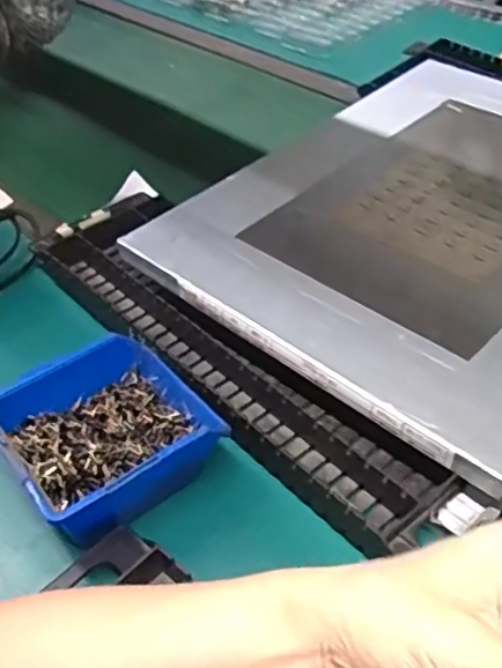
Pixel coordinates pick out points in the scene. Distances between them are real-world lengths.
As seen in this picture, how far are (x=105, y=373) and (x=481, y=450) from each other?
0.27m

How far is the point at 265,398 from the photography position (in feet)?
1.62

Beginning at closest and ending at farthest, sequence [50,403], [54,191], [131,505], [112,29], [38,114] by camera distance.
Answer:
1. [131,505]
2. [50,403]
3. [54,191]
4. [38,114]
5. [112,29]

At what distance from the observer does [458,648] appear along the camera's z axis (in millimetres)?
194

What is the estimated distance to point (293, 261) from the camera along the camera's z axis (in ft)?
1.86

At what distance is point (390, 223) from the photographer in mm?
597

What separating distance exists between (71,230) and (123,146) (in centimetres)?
28.4

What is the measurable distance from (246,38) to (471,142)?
1.641 feet

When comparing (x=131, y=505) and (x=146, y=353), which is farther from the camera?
(x=146, y=353)

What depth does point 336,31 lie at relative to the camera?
1.04 m

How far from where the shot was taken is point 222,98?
3.136 feet

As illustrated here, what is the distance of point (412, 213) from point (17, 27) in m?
0.63

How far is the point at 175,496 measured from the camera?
17.95 inches

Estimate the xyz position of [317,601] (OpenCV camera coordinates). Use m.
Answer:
(0.023, 0.094, 0.227)

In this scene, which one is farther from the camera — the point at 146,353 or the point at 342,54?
the point at 342,54

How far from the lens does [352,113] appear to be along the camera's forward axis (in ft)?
2.40

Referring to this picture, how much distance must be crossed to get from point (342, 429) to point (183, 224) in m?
0.23

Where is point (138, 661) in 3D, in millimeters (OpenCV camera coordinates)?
(-43, 125, 242)

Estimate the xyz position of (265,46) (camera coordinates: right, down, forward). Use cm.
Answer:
(2.0, -41.8, 103.4)

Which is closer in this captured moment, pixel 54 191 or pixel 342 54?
pixel 54 191

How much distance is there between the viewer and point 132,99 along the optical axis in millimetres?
941

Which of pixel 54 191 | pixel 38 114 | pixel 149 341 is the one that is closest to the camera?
pixel 149 341

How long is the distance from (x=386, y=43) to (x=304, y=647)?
98.0cm
